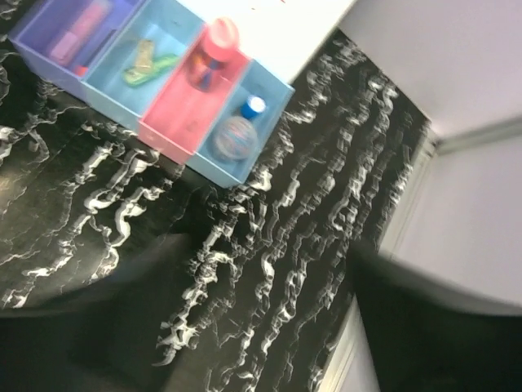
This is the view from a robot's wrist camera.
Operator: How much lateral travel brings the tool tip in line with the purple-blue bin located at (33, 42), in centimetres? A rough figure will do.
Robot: left 27
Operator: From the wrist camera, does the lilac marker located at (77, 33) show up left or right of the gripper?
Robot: left
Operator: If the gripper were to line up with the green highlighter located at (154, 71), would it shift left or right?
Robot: left
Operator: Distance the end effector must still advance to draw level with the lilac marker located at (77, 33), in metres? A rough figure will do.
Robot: 0.35
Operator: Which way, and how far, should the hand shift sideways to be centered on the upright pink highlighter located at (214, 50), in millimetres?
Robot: left 57
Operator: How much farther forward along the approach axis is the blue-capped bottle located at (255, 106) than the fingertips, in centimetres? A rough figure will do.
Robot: 31
